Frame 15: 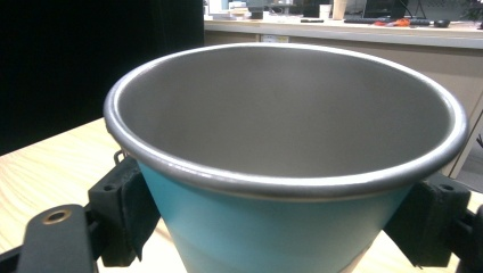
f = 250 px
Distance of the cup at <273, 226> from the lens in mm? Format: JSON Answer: {"estimate_mm": 47}
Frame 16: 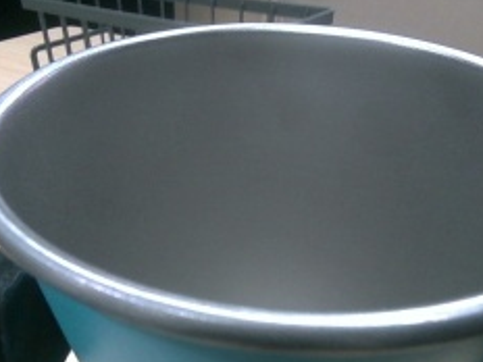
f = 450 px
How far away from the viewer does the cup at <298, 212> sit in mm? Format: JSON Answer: {"estimate_mm": 135}
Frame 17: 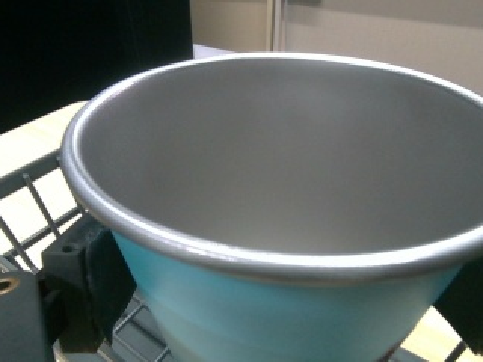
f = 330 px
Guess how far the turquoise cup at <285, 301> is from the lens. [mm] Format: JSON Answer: {"estimate_mm": 46}
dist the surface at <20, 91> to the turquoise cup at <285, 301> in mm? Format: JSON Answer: {"estimate_mm": 1070}
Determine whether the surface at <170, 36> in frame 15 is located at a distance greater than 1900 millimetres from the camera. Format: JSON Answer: {"estimate": false}
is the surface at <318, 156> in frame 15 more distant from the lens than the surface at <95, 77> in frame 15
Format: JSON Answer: {"estimate": false}
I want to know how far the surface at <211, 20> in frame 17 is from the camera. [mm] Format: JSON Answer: {"estimate_mm": 1640}
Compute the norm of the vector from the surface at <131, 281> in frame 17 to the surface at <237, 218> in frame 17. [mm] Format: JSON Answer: {"estimate_mm": 63}
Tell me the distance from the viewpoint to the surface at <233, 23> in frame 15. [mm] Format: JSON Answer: {"estimate_mm": 1686}
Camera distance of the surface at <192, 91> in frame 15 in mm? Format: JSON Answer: {"estimate_mm": 109}
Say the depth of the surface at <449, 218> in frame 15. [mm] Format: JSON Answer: {"estimate_mm": 67}
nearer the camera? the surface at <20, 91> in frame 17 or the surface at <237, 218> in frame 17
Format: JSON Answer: {"estimate": "surface at <237, 218> in frame 17"}
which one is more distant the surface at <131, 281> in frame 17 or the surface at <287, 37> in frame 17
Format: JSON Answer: {"estimate": "surface at <287, 37> in frame 17"}
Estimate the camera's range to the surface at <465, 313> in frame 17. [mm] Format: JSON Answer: {"estimate_mm": 74}
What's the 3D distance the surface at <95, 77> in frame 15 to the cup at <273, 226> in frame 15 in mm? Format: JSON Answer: {"estimate_mm": 1168}
